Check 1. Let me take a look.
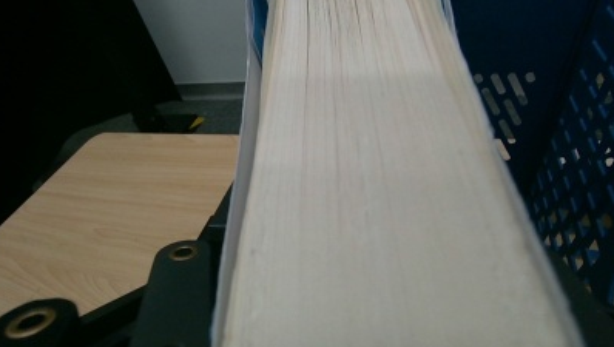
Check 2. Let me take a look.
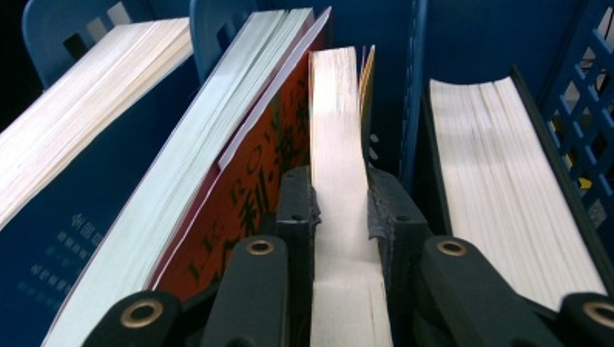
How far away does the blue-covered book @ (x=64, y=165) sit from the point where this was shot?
I'd say 0.11 m.
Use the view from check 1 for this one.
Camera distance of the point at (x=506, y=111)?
Approximately 0.25 m.
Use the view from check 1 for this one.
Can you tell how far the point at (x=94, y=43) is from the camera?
Approximately 1.32 m.
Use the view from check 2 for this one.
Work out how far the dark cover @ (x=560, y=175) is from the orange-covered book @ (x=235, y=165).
approx 0.11 m
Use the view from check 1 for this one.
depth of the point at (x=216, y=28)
Estimated at 1.49 m.
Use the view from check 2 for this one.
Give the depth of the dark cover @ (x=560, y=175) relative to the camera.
Somewhere near 0.12 m.
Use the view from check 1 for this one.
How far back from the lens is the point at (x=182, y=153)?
Around 0.48 m.
